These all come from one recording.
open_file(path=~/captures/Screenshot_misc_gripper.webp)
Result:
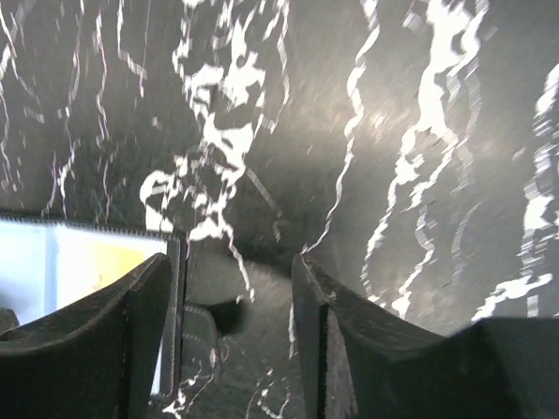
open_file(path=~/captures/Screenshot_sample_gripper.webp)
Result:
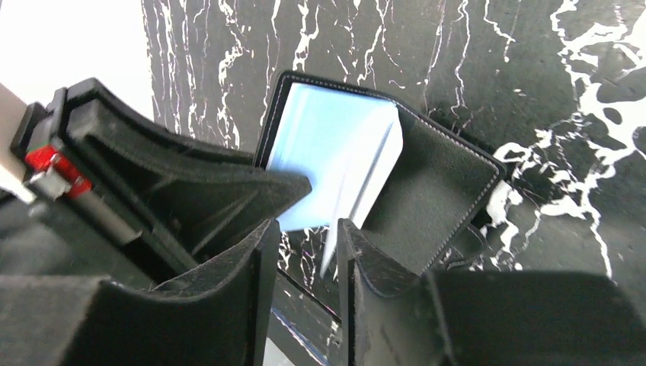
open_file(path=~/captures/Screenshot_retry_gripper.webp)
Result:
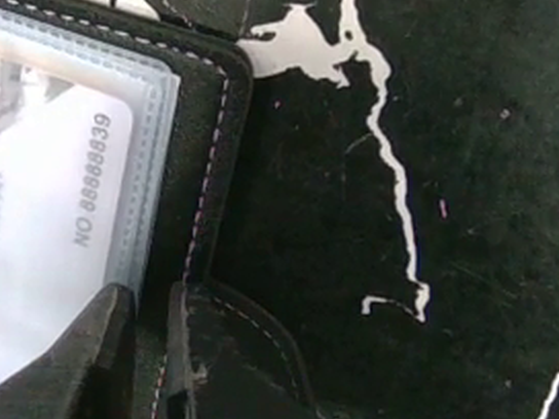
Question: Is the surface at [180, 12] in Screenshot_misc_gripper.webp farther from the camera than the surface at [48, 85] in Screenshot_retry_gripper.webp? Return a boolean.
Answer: true

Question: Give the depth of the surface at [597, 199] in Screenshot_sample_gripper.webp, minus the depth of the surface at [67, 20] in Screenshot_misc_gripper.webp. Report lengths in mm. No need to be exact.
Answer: -59 millimeters

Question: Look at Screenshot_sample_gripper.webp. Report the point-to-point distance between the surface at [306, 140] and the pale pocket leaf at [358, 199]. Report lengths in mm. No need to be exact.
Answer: roughly 58 millimeters

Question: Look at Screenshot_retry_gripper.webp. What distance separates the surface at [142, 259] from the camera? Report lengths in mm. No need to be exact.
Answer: roughly 145 millimeters

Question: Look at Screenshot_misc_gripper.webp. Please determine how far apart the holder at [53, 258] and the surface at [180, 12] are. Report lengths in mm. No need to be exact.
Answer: roughly 155 millimeters

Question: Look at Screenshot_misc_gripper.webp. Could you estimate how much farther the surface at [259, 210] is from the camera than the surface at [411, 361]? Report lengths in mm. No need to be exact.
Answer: roughly 177 millimeters

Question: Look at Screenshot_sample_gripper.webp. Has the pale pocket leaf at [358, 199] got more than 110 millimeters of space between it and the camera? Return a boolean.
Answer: true

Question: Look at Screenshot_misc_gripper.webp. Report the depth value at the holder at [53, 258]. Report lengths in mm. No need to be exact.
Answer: roughly 227 millimeters

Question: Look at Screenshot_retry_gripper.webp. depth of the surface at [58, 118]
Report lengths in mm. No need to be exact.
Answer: roughly 134 millimeters

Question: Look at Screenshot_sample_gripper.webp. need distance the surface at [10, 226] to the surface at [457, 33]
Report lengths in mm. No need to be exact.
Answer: roughly 233 millimeters

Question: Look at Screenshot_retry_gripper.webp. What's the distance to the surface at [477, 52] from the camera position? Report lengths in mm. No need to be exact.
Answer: roughly 122 millimeters

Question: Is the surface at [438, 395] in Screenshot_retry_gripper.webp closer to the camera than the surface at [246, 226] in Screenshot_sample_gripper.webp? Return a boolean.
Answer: true

